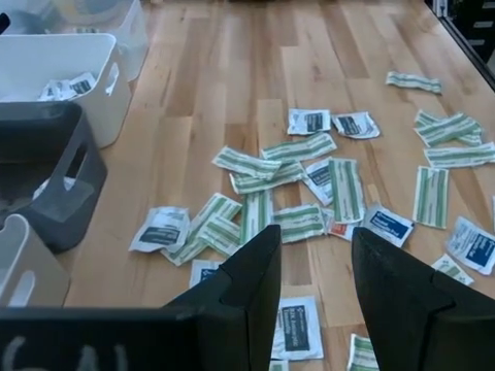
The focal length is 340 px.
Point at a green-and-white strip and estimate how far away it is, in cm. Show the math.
Pixel: (431, 191)
Endpoints: (414, 195), (446, 199)
Size in the image = sqrt((446 - 414)**2 + (199 - 195)**2) = 32 px
Real size ~ 3.6 cm
Depth = focal length * real size / size in the image = 340 * 3.6 / 32 = 38.2 cm
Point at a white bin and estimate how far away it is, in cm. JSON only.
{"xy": [12, 268], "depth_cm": 22.8}
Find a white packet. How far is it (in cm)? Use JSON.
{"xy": [474, 246], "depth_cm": 33.4}
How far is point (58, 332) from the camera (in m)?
0.03
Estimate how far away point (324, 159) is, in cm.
40.7
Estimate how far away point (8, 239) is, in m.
0.28
